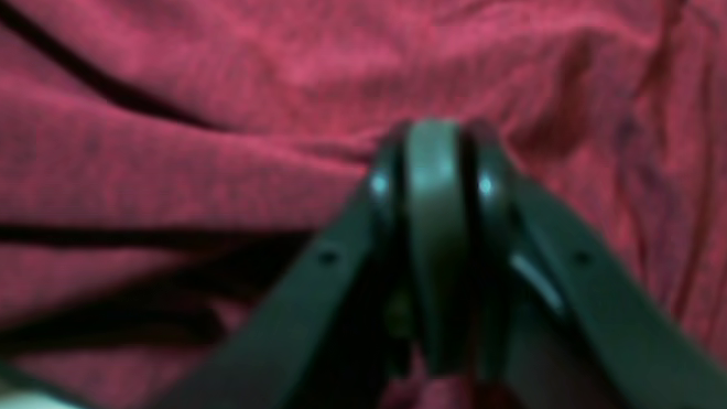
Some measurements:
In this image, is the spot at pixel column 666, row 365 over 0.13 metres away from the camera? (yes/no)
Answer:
No.
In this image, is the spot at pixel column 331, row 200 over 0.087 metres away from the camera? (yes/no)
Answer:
Yes.
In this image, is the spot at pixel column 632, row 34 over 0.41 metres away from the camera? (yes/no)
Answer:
No.
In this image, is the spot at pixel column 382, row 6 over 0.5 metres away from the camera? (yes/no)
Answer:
No.
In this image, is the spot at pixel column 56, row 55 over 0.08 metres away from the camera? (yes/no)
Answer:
Yes.
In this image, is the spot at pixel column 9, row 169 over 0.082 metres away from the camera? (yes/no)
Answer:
Yes.
